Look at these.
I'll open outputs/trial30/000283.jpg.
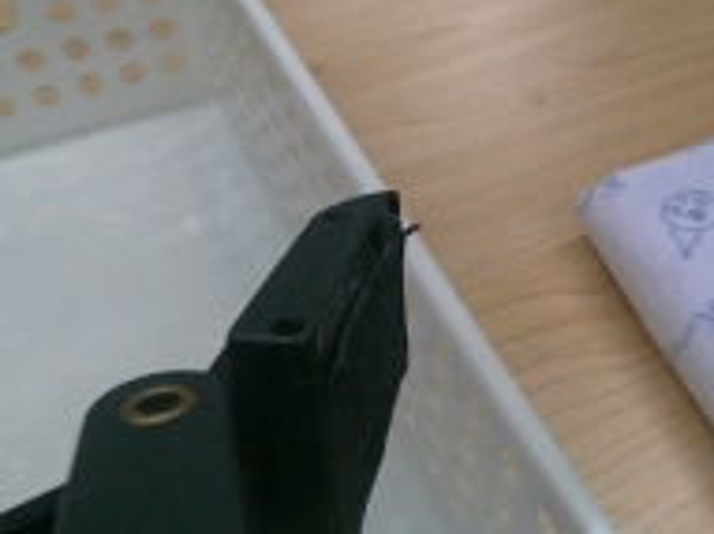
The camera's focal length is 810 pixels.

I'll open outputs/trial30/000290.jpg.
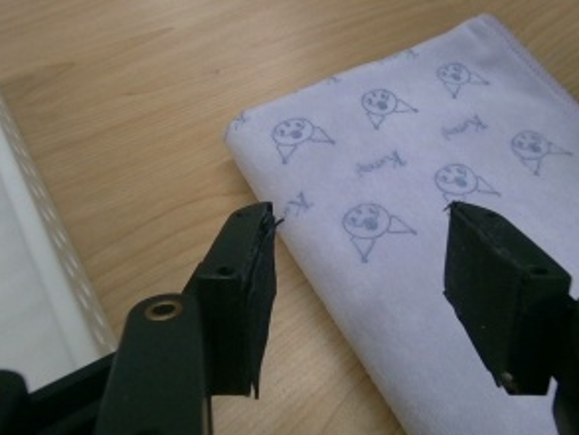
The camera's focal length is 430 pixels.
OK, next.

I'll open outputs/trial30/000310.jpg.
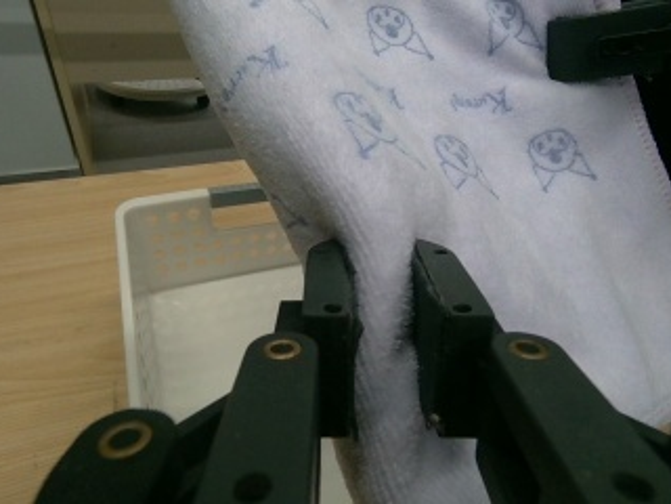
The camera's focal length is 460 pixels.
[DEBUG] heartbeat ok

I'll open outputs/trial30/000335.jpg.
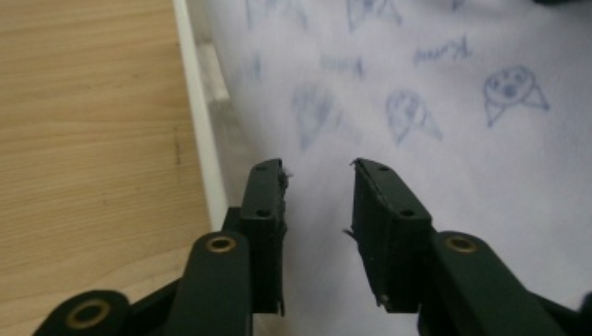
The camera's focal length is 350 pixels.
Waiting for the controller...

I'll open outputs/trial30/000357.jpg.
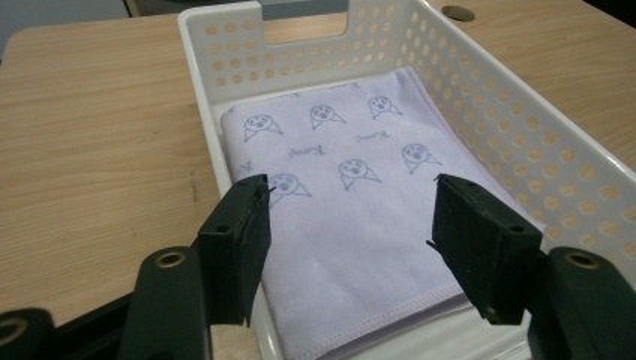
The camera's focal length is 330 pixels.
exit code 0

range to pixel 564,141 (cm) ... 20.0
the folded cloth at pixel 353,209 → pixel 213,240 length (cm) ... 15.1
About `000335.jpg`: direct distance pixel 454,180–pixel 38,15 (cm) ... 33.4
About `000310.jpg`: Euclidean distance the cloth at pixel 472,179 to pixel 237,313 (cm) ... 24.9
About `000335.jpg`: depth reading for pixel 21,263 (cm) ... 17.5
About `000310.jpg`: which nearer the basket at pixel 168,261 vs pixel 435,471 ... pixel 435,471
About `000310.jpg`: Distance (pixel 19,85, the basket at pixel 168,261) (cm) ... 113.2
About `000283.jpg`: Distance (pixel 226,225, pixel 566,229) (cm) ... 12.2
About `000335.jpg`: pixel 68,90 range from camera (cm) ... 23.8
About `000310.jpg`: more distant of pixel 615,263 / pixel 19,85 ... pixel 19,85
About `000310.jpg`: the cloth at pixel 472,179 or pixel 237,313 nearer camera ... cloth at pixel 472,179
